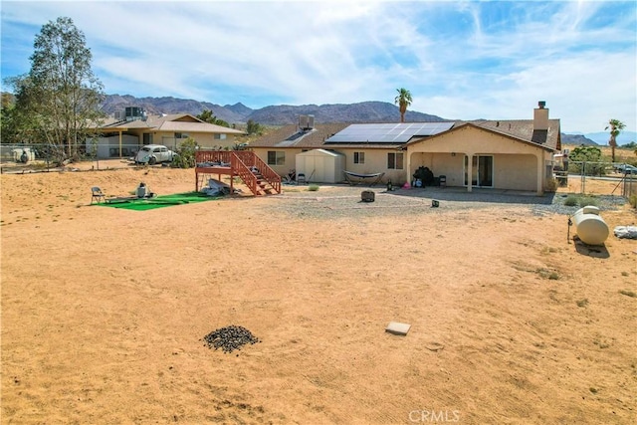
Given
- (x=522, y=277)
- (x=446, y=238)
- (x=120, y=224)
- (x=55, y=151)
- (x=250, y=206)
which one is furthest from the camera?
(x=55, y=151)

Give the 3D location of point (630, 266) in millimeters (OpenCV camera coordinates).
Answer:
(6876, 1184, 10000)

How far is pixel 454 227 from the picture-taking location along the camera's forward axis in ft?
46.9

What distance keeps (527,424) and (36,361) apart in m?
5.79

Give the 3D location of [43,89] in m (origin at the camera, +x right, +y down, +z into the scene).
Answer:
(-19.84, -8.90, 32.72)

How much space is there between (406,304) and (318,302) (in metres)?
1.51

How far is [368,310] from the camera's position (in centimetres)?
747

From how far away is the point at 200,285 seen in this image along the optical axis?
884 centimetres

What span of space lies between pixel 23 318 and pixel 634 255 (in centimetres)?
1281

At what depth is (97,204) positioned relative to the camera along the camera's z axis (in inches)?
799

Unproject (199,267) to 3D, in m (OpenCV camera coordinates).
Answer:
(-2.64, 1.21, 10.06)

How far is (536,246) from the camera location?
38.7 ft

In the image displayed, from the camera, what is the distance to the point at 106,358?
230 inches

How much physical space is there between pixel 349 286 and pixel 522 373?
3720 millimetres

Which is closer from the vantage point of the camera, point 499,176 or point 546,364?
point 546,364

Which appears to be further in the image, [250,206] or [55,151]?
[55,151]

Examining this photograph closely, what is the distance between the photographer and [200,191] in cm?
2511

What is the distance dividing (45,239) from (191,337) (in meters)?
8.64

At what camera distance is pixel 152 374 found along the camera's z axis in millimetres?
5434

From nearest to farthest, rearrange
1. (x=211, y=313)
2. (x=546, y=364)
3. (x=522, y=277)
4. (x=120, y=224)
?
(x=546, y=364), (x=211, y=313), (x=522, y=277), (x=120, y=224)

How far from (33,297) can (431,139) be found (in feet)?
70.4

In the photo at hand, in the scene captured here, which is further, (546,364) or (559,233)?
(559,233)

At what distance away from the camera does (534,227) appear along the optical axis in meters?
14.2
